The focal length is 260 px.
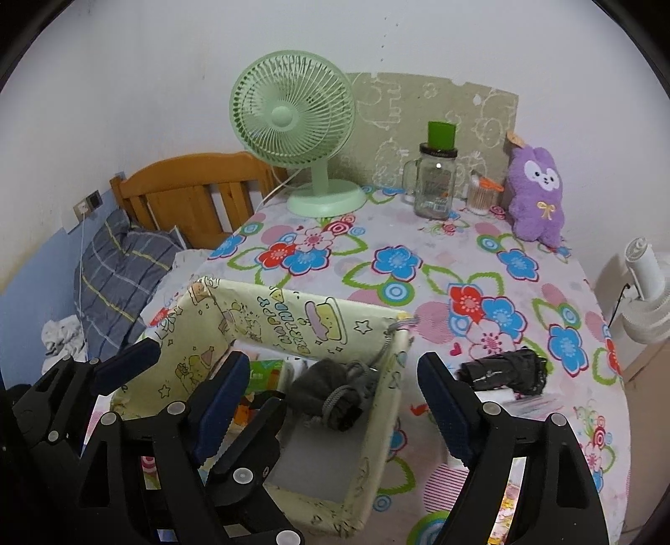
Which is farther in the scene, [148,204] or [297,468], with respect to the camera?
[148,204]

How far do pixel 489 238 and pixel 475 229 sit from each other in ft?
0.119

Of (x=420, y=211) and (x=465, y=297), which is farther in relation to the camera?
(x=420, y=211)

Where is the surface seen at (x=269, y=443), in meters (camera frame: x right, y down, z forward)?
(-0.026, 0.063, 0.089)

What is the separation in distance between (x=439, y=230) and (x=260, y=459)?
0.454 m

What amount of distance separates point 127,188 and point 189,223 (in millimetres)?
431

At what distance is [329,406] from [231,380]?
110 mm

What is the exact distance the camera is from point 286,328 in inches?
8.96

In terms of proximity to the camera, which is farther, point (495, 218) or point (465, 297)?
point (495, 218)

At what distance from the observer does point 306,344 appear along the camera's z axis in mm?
232

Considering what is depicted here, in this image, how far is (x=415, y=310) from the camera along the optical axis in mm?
308

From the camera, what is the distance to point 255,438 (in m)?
0.085

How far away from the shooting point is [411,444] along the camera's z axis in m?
0.194

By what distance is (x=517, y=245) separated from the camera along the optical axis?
39.3 centimetres

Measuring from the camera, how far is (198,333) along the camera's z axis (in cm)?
22.6

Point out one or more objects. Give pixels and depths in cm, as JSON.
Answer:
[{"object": "purple plush", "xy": [537, 188], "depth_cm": 35.9}, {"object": "green tissue pack", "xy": [263, 372], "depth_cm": 21.0}, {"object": "yellow cartoon-print fabric box", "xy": [292, 315], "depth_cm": 21.5}]

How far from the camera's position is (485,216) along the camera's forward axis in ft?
1.551

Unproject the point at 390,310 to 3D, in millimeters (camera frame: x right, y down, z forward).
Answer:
(42, 17, 183)
